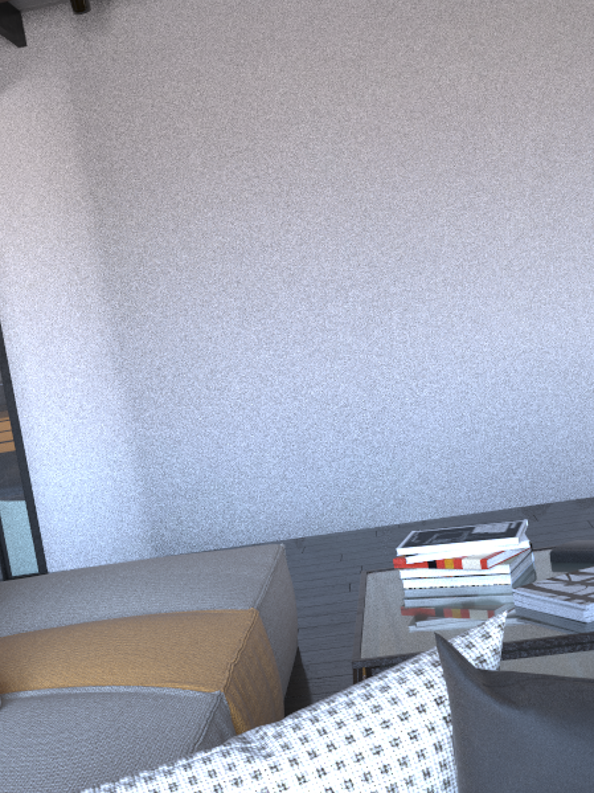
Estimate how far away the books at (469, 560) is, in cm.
264.0
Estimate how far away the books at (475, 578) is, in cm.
266.5
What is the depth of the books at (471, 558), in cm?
265.4
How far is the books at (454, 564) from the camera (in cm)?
266.3
